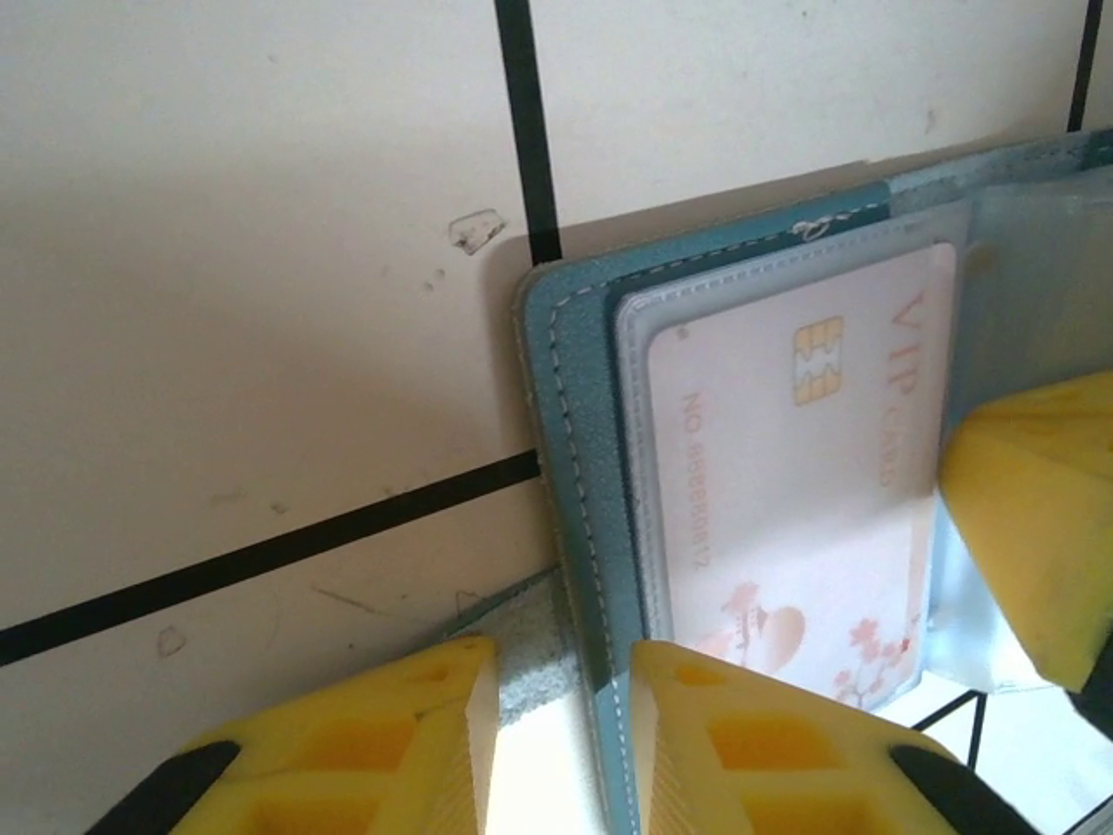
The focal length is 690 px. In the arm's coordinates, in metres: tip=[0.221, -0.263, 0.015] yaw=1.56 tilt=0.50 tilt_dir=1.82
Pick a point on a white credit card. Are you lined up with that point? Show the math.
White credit card: pixel (797, 399)
Spot straight below the gripper: (544, 648)
Offset right in the picture ≈ 0.038 m
Offset up in the picture ≈ 0.033 m
Picture right, in the arm's axes = (cos(yaw), sin(yaw)) = (cos(1.56), sin(1.56)) = (0.011, 1.000)
Picture up, in the arm's axes = (-sin(yaw), cos(yaw)) = (-1.000, 0.011)
Move = offset right × picture right + offset up × picture up = 0.038 × (0.011, 1.000) + 0.033 × (-1.000, 0.011) = (-0.033, 0.038) m
Goal = tip + move = (0.221, -0.263) + (-0.033, 0.038) = (0.188, -0.225) m
Length of the move = √((-0.033)² + 0.038²) = 0.050 m
Lined up (within 0.02 m)? 0.050 ≥ 0.02, so no
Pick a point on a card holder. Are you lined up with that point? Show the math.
Card holder: pixel (1021, 273)
Spot straight below the gripper: (544, 648)
Offset right in the picture ≈ 0.083 m
Offset up in the picture ≈ 0.049 m
Picture right, in the arm's axes = (cos(yaw), sin(yaw)) = (cos(1.56), sin(1.56)) = (0.011, 1.000)
Picture up, in the arm's axes = (-sin(yaw), cos(yaw)) = (-1.000, 0.011)
Move = offset right × picture right + offset up × picture up = 0.083 × (0.011, 1.000) + 0.049 × (-1.000, 0.011) = (-0.048, 0.084) m
Goal = tip + move = (0.221, -0.263) + (-0.048, 0.084) = (0.173, -0.179) m
Length of the move = √((-0.048)² + 0.084²) = 0.097 m
Lined up (within 0.02 m)? 0.097 ≥ 0.02, so no
